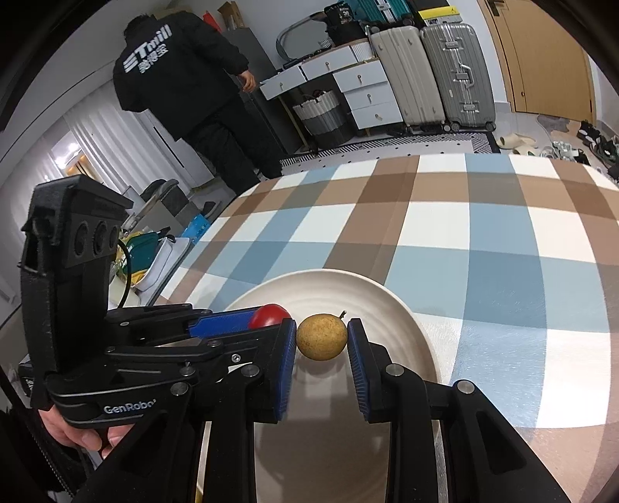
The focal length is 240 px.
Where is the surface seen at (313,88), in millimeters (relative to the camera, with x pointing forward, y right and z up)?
(1710, -64, 1635)

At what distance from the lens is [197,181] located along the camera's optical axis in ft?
10.50

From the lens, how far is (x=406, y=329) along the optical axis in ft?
0.44

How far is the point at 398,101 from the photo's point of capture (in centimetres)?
127.6

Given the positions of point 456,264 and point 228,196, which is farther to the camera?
point 228,196

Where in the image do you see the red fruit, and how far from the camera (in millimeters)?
(269, 314), 148 millimeters

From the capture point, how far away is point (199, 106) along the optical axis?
33.12 inches

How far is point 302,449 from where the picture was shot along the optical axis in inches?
4.77

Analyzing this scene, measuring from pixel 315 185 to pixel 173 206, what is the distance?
160.3 centimetres

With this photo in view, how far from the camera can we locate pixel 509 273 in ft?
0.46

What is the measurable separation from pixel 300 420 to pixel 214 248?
0.32 m

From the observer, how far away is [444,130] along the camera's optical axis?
1.26 meters

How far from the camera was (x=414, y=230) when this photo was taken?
21.0cm

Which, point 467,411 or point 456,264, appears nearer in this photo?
point 467,411

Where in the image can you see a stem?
(343, 314)

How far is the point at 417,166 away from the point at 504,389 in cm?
27.6

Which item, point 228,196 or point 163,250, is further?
point 228,196

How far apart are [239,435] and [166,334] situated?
0.13 metres

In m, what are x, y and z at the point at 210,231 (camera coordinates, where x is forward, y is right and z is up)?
(0.427, -0.216, 0.071)
